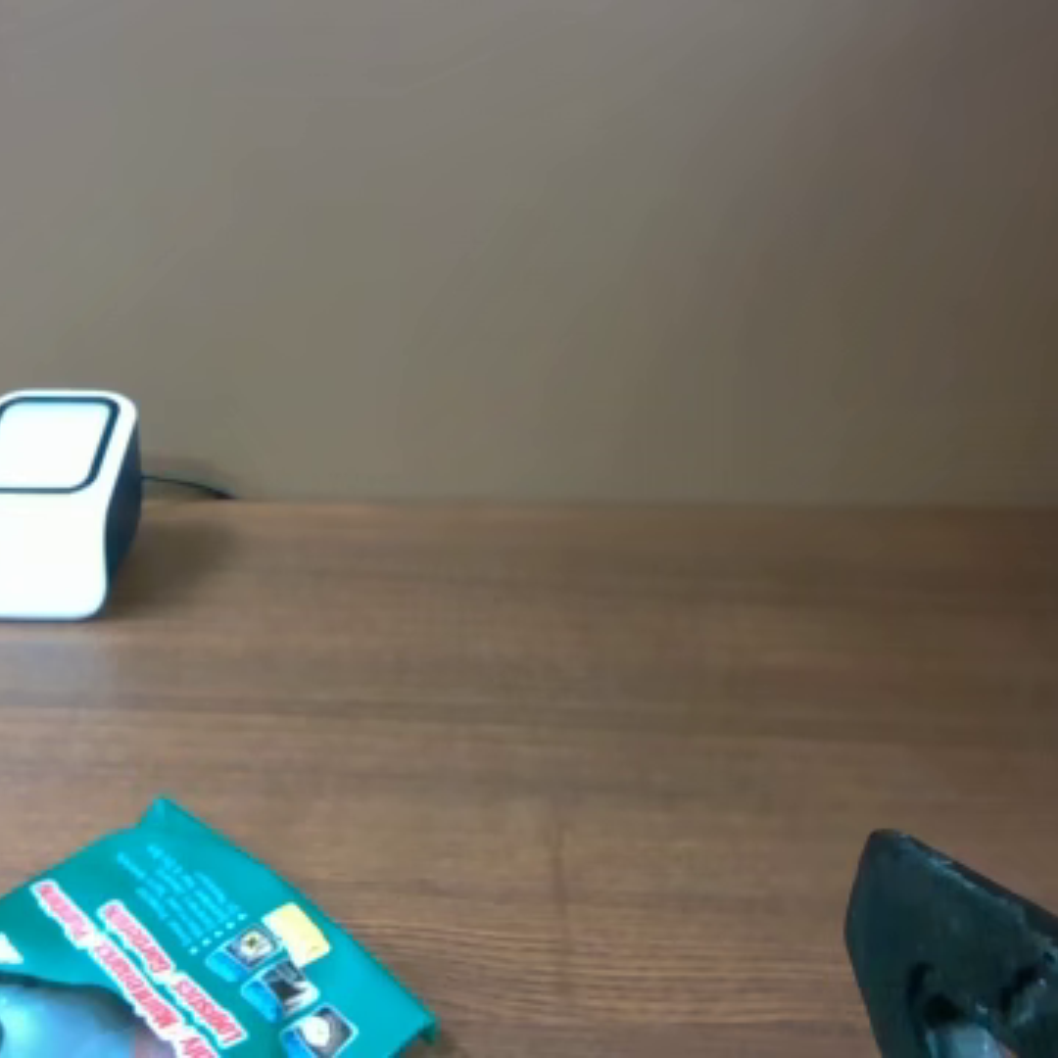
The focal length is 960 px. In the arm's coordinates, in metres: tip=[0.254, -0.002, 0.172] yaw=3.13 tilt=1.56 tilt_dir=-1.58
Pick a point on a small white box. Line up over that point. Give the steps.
Small white box: at (36, 506)
Spot straight below the gripper: below the image
Offset right in the image ~ -0.181 m
Offset up in the image ~ 0.367 m
Image right, in the arm's axes = (cos(yaw), sin(yaw)) = (cos(3.13), sin(3.13)) = (-1.000, 0.012)
Image up, in the arm's axes = (-sin(yaw), cos(yaw)) = (-0.012, -1.000)
Move = offset right * image right + offset up * image up = -0.181 * (-1.000, 0.012) + 0.367 * (-0.012, -1.000) = (0.177, -0.369) m
Goal = tip + move = (0.254, -0.002) + (0.177, -0.369) = (0.431, -0.371) m
Distance to move = sqrt(0.177**2 + (-0.369)**2) = 0.409 m
Lined up already (within 0.02 m)? 0.409 >= 0.02, so no
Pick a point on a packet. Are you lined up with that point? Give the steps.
Packet: at (166, 956)
Spot straight below the gripper: below the image
Offset right in the image ~ -0.064 m
Offset up in the image ~ 0.125 m
Image right, in the arm's axes = (cos(yaw), sin(yaw)) = (cos(3.13), sin(3.13)) = (-1.000, 0.012)
Image up, in the arm's axes = (-sin(yaw), cos(yaw)) = (-0.012, -1.000)
Move = offset right * image right + offset up * image up = -0.064 * (-1.000, 0.012) + 0.125 * (-0.012, -1.000) = (0.062, -0.126) m
Goal = tip + move = (0.254, -0.002) + (0.062, -0.126) = (0.316, -0.128) m
Distance to move = sqrt(0.062**2 + (-0.126)**2) = 0.140 m
Lined up (within 0.02 m)? 0.140 >= 0.02, so no
